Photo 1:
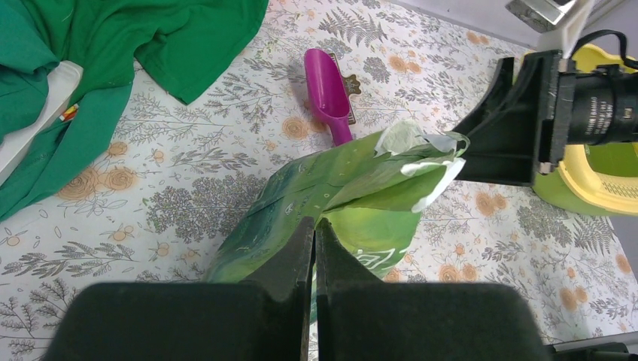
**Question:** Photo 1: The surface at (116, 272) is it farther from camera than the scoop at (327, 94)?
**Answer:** no

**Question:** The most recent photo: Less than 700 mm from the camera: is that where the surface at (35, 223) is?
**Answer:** yes

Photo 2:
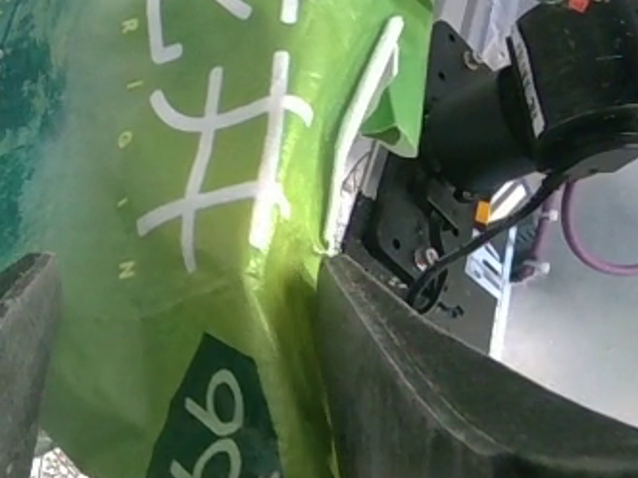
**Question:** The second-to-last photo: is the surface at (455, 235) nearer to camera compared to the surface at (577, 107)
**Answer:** no

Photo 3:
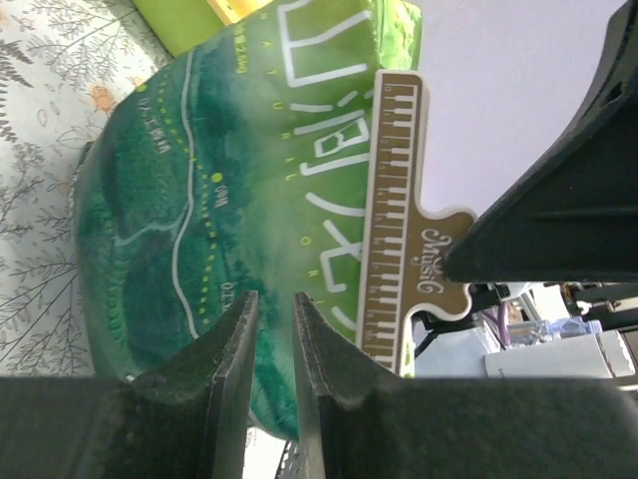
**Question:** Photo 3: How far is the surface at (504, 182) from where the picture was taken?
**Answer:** Depth: 721 mm.

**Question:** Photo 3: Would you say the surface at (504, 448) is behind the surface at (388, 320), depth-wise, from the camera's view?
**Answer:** no

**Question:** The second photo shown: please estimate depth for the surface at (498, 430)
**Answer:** Approximately 77 mm.

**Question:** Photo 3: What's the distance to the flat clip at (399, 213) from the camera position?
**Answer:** 167 mm from the camera.

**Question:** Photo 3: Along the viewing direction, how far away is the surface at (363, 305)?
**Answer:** 169 mm.

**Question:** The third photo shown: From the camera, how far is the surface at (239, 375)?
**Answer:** Its depth is about 103 mm.

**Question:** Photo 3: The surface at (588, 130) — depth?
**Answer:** Maybe 153 mm.

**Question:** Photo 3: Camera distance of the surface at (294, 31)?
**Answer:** About 167 mm from the camera.

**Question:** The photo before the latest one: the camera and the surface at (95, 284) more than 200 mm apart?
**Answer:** no

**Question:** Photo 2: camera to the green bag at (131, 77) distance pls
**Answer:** About 164 mm from the camera.

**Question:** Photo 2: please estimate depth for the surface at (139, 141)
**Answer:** The depth is 157 mm.

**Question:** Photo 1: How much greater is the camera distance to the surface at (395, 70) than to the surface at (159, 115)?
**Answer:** The surface at (395, 70) is 211 mm farther back.

